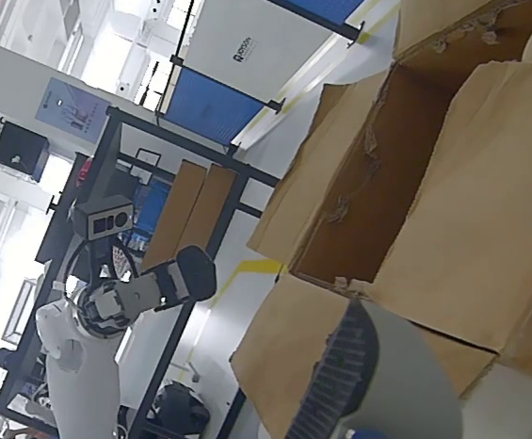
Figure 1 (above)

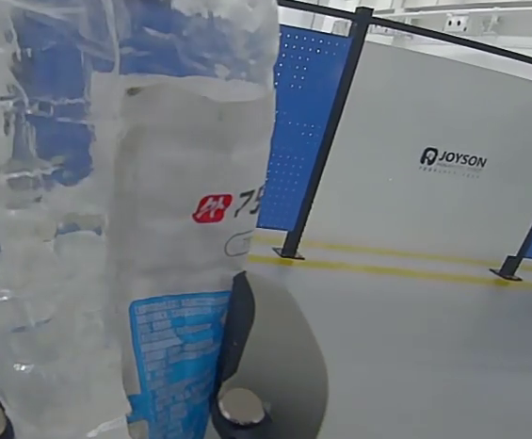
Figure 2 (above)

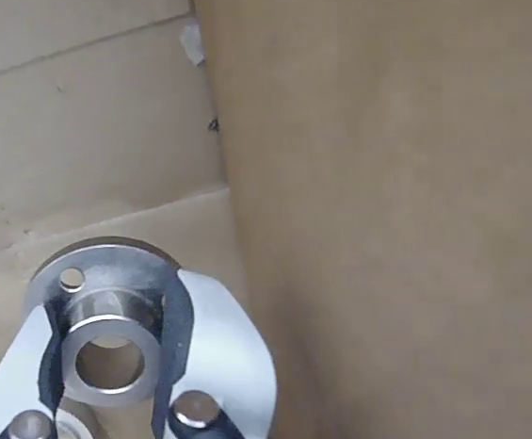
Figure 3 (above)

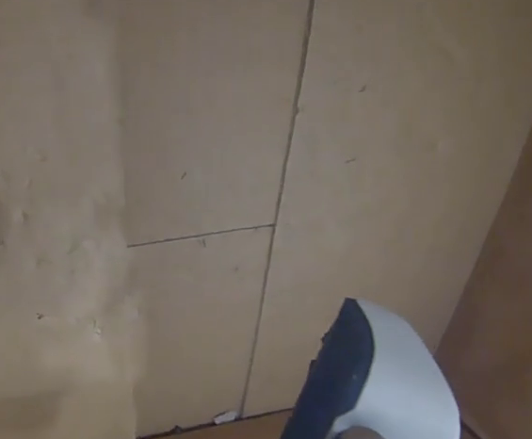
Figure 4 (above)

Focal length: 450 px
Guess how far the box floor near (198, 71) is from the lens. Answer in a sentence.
The depth is 0.152 m.
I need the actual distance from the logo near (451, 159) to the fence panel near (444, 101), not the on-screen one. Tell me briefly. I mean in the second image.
Roughly 0.307 m in a straight line.
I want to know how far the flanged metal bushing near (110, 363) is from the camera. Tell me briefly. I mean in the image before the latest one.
Somewhere near 0.117 m.
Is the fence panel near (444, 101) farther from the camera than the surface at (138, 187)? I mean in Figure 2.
yes
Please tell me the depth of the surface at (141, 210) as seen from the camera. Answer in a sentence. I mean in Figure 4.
I'd estimate 0.163 m.
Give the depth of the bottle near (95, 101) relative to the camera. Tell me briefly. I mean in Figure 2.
About 0.070 m.
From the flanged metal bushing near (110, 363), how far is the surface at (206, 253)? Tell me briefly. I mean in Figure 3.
approx 0.072 m
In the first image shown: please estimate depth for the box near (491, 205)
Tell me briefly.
Looks like 0.282 m.
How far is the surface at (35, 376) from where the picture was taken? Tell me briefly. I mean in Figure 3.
Somewhere near 0.084 m.
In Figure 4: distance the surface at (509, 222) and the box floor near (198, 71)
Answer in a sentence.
They're about 0.164 m apart.
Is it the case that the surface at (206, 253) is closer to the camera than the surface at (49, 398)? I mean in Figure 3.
no
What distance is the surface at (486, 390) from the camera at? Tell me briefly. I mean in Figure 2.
Roughly 1.781 m.
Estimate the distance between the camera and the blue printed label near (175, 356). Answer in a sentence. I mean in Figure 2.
I'd say 0.089 m.
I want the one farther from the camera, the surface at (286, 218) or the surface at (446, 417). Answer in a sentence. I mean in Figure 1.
The surface at (286, 218) lies farther out.
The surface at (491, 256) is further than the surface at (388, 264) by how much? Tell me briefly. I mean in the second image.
Around 0.435 m, I think.
